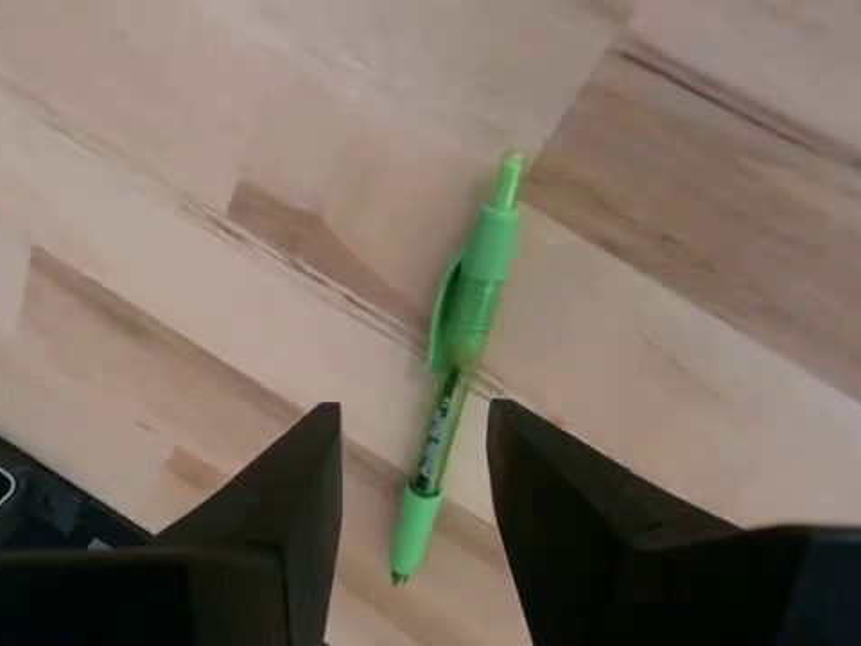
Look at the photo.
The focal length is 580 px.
**Can you confirm the green pen near (454, 404) lies to the right of the end effector? Answer yes or no.**
yes

**What's the along-axis gap between the gripper tips and the green pen near (454, 404) in centimetres? Digits only.**
4.6

